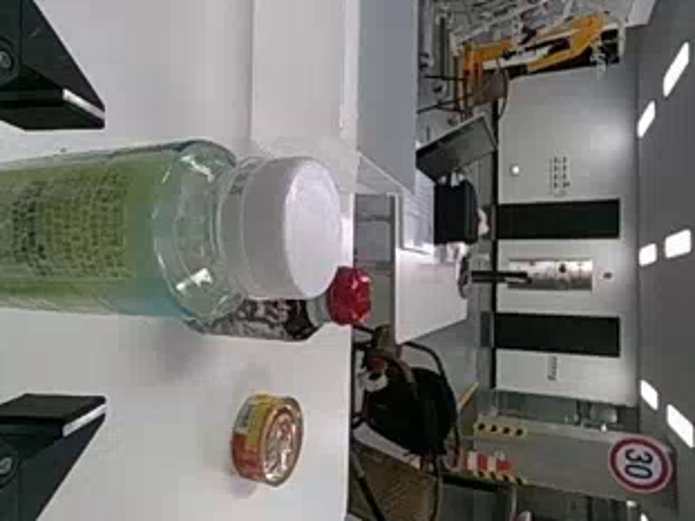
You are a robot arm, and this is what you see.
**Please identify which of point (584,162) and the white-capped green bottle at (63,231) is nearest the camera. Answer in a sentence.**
For point (584,162) versus the white-capped green bottle at (63,231), closer to the camera is the white-capped green bottle at (63,231).

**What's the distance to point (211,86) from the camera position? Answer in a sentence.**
The camera sees point (211,86) at a depth of 38.3 centimetres.

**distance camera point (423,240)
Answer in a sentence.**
Relative to the camera, point (423,240) sits at a depth of 149.1 centimetres.

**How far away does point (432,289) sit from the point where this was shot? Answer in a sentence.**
Point (432,289) sits 161.0 centimetres from the camera.

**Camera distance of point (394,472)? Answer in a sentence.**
The z-distance from the camera to point (394,472) is 163.5 centimetres.

